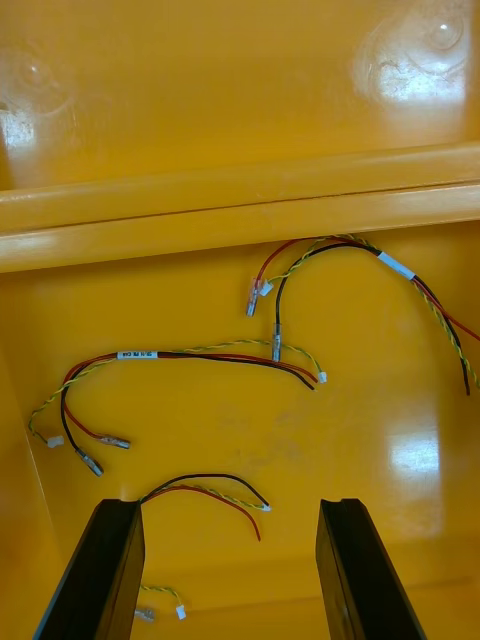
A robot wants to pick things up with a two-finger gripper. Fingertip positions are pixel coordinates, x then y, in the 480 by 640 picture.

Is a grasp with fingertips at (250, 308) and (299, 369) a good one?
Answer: No

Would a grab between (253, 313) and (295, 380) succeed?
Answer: No

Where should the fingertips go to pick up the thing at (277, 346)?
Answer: [[240, 339], [309, 322]]

